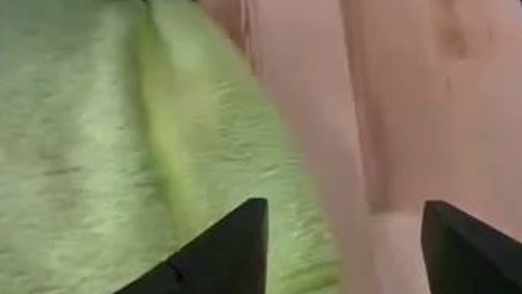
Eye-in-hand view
**By how much, and which way, is the fluffy pale lime-green towel near column 42, row 124 off to the side of the gripper? No need to be exact.**
4 in to the left

**Is the gripper going to be short of the fluffy pale lime-green towel near column 42, row 124 even after moving 4 in in the direction it points?**
No

